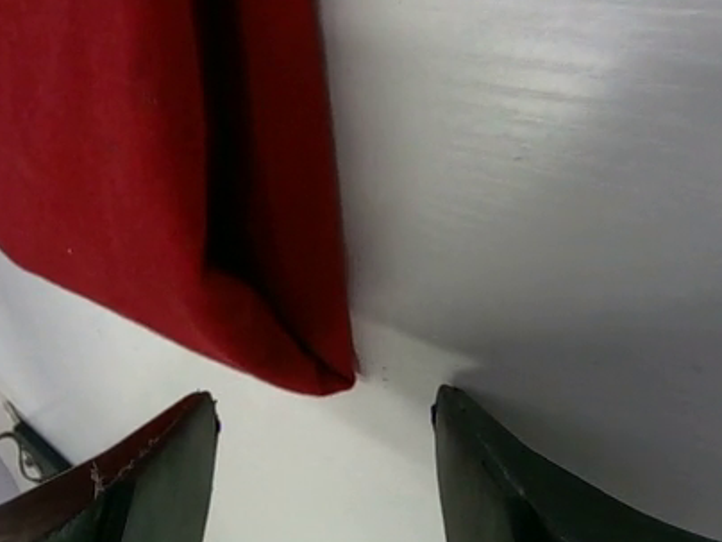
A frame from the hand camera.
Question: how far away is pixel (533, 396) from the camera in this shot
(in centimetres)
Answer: Its depth is about 12.6 cm.

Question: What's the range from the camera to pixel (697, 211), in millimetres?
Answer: Somewhere near 88 mm.

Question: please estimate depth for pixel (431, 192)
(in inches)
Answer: Somewhere near 4.7 in.

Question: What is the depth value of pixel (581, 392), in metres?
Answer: That's 0.117 m.

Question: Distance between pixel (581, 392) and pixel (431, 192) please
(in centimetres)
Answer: roughly 4.2 cm

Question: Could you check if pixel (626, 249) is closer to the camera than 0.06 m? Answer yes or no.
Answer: No.

